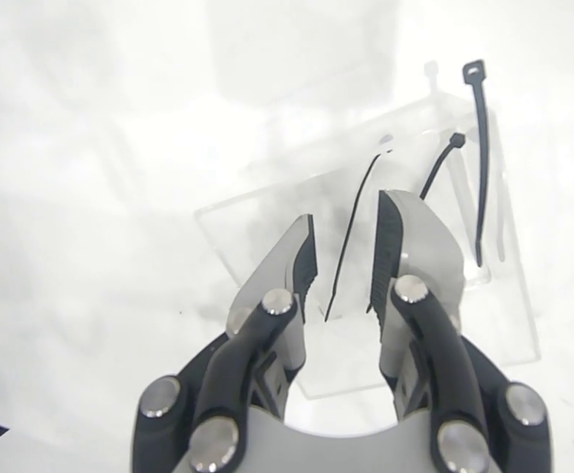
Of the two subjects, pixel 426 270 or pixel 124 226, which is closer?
pixel 426 270

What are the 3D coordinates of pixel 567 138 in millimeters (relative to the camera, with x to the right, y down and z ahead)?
(104, -36, 102)

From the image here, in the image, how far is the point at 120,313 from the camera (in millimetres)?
209

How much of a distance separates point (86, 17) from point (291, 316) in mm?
135

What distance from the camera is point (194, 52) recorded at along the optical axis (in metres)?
0.126

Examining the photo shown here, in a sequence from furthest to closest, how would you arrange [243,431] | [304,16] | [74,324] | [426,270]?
[74,324] > [304,16] > [426,270] > [243,431]

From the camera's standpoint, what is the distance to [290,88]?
12.2cm

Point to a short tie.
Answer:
(436, 172)

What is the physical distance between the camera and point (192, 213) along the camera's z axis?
0.163 meters

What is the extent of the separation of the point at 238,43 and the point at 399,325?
0.367 ft

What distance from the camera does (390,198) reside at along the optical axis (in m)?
0.104

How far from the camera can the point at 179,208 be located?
163 mm

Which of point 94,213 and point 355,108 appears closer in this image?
point 355,108

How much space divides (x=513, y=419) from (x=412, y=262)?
4.1cm

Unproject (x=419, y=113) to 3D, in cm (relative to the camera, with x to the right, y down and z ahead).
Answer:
(5.0, -4.6, 11.3)

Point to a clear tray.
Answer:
[504,322]

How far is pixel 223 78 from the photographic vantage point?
12.8 cm

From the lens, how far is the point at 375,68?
110 millimetres

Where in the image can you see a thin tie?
(348, 232)

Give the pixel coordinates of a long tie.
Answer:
[481,160]

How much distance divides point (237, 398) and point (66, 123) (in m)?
0.145
